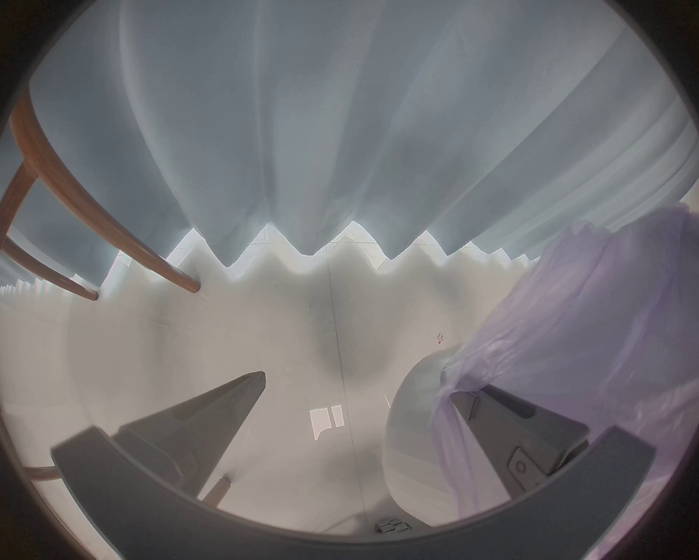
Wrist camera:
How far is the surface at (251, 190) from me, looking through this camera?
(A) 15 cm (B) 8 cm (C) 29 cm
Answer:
C
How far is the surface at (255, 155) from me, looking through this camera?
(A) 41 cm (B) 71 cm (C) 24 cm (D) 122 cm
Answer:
C
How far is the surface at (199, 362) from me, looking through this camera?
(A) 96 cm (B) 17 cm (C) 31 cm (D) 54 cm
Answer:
C
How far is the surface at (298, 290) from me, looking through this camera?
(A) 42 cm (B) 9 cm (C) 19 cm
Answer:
A
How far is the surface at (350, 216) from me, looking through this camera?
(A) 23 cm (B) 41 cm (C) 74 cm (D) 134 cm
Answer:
B
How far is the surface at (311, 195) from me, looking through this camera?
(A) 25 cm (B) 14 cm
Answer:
A
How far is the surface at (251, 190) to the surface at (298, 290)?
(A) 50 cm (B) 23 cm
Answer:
B
